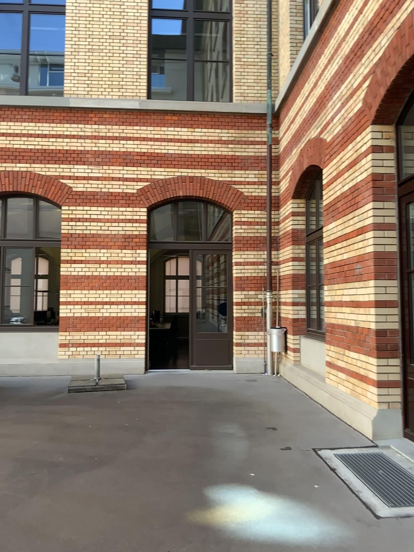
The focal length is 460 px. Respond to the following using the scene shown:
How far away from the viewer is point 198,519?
9.49 ft

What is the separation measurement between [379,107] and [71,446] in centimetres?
445

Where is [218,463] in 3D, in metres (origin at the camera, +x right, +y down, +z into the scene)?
(0.08, 1.59, 3.86)

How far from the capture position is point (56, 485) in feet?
11.3

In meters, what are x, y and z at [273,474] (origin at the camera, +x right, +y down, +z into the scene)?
(0.52, 1.57, 3.60)

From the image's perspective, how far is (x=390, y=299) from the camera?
451cm

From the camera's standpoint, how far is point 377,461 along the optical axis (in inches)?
152

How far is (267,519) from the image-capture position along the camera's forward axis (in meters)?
2.87

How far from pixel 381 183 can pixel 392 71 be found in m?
1.04

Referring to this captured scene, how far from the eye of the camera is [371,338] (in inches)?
188

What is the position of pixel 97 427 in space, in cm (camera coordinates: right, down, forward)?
(-118, 162, 490)

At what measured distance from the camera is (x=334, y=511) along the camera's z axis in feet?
9.74

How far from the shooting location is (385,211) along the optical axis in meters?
4.59

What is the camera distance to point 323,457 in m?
3.95

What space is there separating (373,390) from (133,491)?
106 inches
